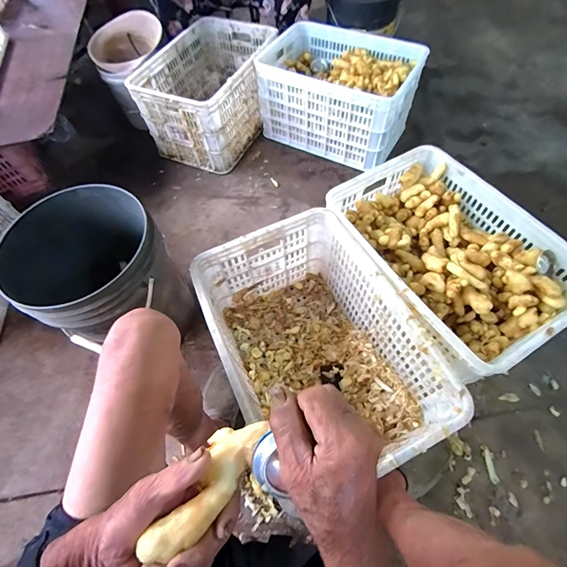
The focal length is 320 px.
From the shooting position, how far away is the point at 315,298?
94.2 centimetres

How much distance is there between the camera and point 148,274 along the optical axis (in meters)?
0.64

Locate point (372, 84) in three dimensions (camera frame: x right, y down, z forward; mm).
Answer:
(317, -710, 1127)

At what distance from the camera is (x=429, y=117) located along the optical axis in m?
1.36

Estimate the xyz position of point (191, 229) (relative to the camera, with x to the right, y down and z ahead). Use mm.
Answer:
(-325, -189, 1111)

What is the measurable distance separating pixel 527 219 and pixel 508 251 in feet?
0.27

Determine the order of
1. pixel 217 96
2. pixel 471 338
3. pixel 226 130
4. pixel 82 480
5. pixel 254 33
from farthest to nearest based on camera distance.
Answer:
1. pixel 254 33
2. pixel 226 130
3. pixel 217 96
4. pixel 471 338
5. pixel 82 480

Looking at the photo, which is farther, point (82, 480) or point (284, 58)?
point (284, 58)

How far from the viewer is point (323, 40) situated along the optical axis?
126.5cm

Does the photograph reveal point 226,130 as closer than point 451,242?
No

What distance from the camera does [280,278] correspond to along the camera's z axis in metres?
0.92

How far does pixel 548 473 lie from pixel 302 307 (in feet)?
2.26

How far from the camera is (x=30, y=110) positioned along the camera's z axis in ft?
3.49

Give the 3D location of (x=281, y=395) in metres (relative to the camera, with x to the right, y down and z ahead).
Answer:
(-0.002, 0.091, 0.256)

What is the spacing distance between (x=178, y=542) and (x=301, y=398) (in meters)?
0.15

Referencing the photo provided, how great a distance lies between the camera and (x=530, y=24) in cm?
166.9

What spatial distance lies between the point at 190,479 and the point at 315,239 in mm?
650

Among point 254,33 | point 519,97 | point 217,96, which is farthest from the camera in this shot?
point 519,97

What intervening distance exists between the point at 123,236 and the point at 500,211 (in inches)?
36.97

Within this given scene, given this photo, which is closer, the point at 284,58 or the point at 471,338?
the point at 471,338

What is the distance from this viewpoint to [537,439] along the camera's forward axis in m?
0.76

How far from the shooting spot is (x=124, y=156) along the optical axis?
1.38 meters

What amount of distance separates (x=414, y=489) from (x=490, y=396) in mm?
326
